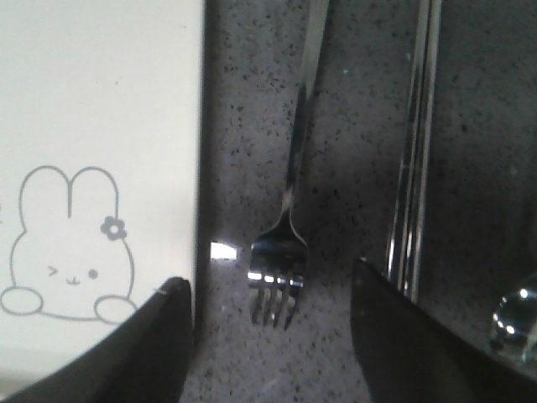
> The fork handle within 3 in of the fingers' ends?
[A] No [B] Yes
[A] No
